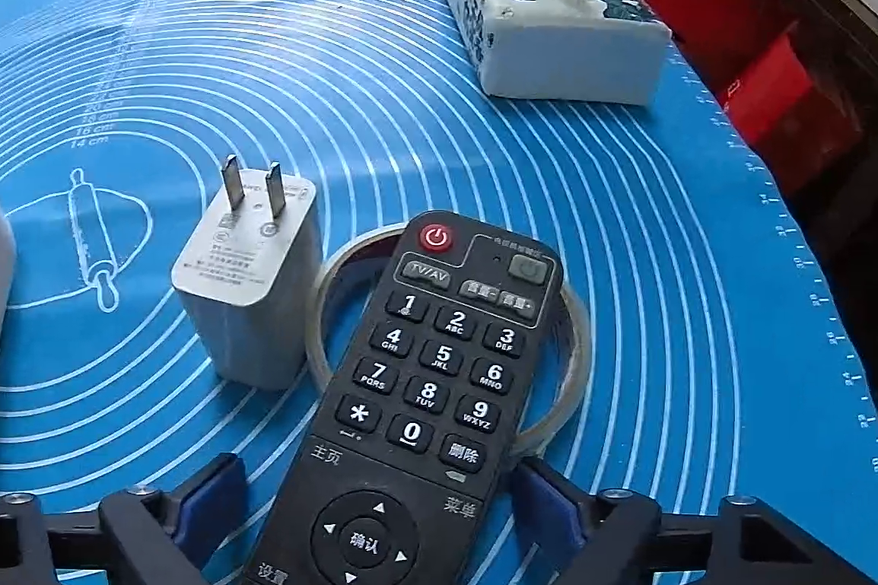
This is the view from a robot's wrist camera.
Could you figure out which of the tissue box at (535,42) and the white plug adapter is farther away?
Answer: the tissue box
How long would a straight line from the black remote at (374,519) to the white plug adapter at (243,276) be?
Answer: 67 millimetres
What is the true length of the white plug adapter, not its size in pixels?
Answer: 63 millimetres
